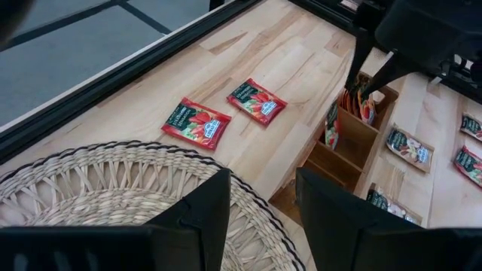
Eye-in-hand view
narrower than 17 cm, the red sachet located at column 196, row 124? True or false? True.
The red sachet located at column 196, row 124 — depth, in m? The red sachet located at column 196, row 124 has a depth from the camera of 0.328 m.
